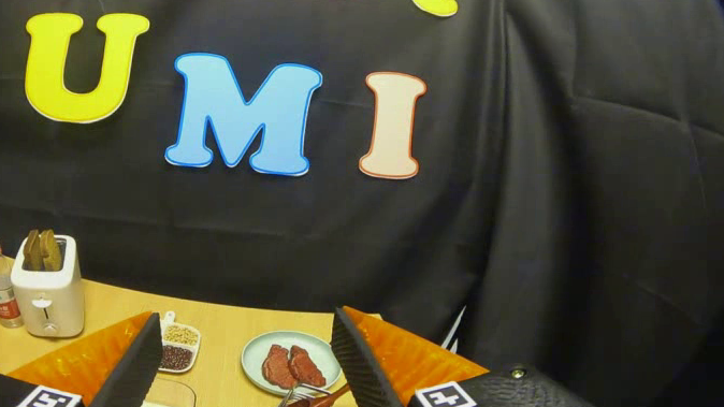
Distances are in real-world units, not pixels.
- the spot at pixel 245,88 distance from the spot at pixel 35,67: 21.2 inches
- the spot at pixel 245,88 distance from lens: 28.2 inches
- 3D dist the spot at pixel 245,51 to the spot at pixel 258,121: 7.7 inches
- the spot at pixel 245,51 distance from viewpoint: 27.3 inches
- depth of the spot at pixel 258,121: 29.5 inches
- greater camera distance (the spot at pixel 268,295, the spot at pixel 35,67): The spot at pixel 268,295
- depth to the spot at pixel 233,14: 25.9 inches
